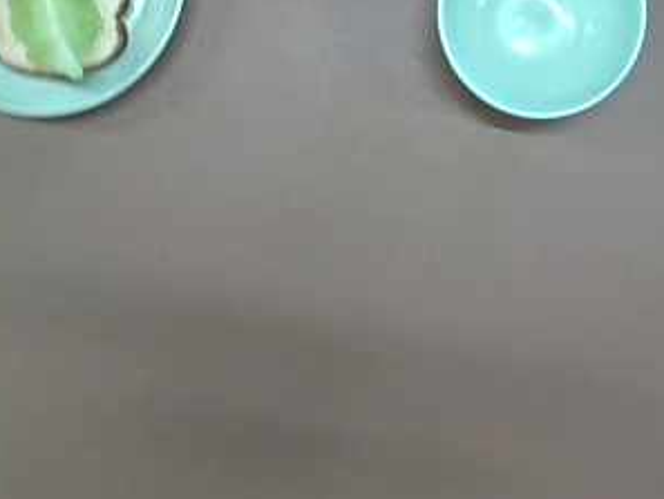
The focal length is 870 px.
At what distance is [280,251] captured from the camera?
0.617 m

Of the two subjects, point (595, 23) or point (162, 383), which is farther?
point (162, 383)

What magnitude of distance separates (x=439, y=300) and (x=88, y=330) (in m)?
0.250

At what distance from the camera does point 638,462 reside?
62.3 cm

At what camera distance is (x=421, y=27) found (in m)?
0.598

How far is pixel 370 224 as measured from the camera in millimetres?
613

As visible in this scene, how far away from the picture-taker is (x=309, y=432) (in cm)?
62.9

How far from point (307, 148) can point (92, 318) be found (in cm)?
19.4

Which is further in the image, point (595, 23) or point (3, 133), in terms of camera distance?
point (3, 133)

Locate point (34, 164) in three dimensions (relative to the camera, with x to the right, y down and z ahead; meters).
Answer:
(-0.208, -0.060, 0.617)

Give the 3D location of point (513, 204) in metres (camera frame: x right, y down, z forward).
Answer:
(0.129, -0.032, 0.608)

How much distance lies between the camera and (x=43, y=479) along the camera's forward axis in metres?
0.639

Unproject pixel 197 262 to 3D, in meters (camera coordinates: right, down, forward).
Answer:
(-0.094, 0.009, 0.619)

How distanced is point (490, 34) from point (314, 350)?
25.2cm

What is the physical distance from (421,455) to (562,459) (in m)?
0.102

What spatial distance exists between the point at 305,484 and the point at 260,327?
0.118 metres

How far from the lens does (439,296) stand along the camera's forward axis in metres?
0.616

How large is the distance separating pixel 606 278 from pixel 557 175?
0.082 m

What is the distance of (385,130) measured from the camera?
23.85 inches

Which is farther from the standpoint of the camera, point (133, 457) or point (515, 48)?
point (133, 457)

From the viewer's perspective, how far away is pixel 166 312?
0.624 m
